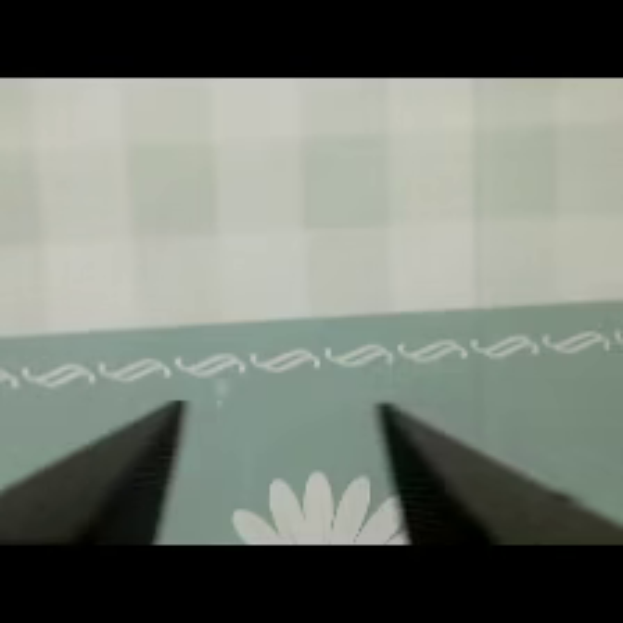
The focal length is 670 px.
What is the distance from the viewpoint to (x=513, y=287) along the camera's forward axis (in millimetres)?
318

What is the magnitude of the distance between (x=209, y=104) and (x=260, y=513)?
193 mm

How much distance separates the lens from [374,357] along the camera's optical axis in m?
0.318

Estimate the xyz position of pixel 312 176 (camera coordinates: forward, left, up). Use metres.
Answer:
(0.306, -0.010, 0.067)

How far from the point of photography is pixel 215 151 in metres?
0.302

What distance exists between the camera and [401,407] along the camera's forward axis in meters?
0.320

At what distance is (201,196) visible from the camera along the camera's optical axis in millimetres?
304

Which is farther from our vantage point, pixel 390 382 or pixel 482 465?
pixel 390 382

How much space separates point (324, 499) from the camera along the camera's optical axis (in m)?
0.323

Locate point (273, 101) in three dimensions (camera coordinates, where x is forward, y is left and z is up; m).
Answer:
(0.301, 0.007, 0.100)

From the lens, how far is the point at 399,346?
318 millimetres

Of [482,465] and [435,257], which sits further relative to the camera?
[435,257]

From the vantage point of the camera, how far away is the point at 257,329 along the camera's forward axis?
0.313m

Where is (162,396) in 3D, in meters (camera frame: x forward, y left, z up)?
(0.314, 0.060, -0.035)

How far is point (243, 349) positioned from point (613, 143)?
19.7cm

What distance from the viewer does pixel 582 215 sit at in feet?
1.032

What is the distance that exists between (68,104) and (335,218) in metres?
0.130

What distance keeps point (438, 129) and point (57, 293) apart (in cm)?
19.0

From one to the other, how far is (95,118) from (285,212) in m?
0.094

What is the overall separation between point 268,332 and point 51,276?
0.336ft

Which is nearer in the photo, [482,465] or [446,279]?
[482,465]
